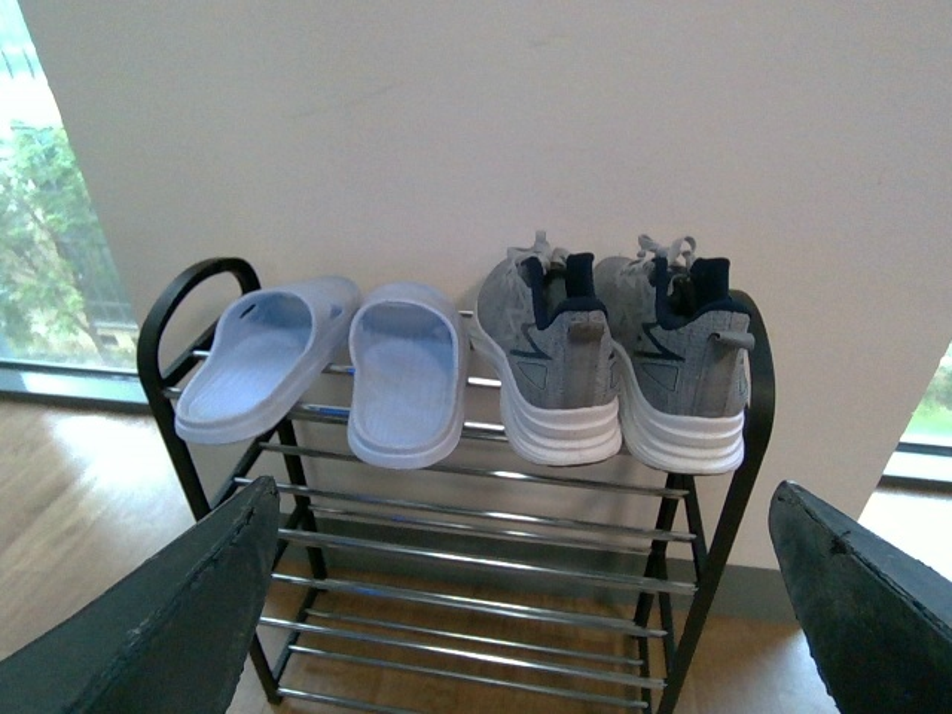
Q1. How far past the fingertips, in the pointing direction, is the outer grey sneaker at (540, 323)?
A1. 263mm

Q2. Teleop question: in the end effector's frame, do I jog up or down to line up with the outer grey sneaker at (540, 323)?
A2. down

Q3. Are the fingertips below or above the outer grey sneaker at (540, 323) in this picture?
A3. below

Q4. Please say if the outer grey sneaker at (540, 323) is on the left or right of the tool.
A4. right

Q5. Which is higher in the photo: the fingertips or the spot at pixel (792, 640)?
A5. the fingertips

